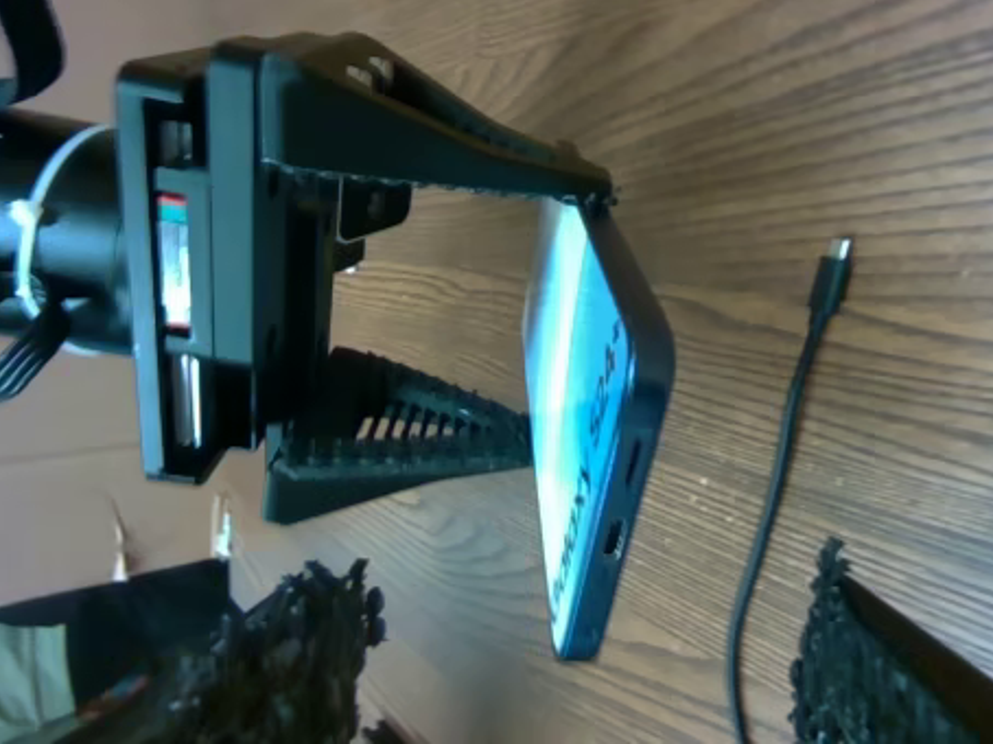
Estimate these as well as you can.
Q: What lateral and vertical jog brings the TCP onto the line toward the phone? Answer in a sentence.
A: 0.5 centimeters to the right and 1.2 centimeters up should do it.
